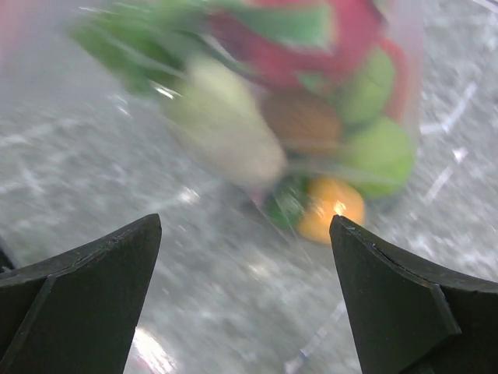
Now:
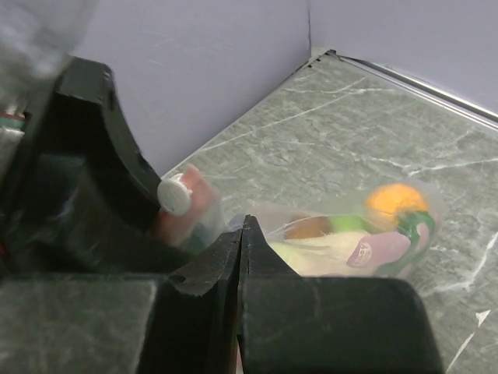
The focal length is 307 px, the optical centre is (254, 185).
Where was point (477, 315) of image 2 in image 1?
[455, 154]
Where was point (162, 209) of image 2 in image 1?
moved
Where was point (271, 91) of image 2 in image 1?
out of view
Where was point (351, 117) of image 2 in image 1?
out of view
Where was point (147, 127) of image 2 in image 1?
out of view
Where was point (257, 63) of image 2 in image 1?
out of view
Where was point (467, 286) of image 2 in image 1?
[446, 128]
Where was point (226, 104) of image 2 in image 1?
out of view
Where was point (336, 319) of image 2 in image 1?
on the gripper
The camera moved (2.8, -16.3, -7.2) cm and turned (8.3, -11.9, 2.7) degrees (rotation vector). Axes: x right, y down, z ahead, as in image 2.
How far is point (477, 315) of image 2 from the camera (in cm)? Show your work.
In image 1: (455, 154)
Lens distortion: small
Without the rotation = (455, 154) rotated by (-8.3, 11.9, -2.7) degrees = (559, 184)
Disparity in y = 184 - 315 = -131 px
Pixels from centre = 184 - 185 = -1 px
Depth = (focal length * move down - pixels from centre * move ahead) / disparity = (307 * (-16.3) - (-1) * (-7.2)) / (-131) = (-5004.1 - 7.2) / (-131) = -5011.3 / (-131) = 38.3 cm
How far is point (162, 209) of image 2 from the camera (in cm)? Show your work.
In image 1: it moved, so can't triangulate
Estimated depth ≈ 12.8 cm
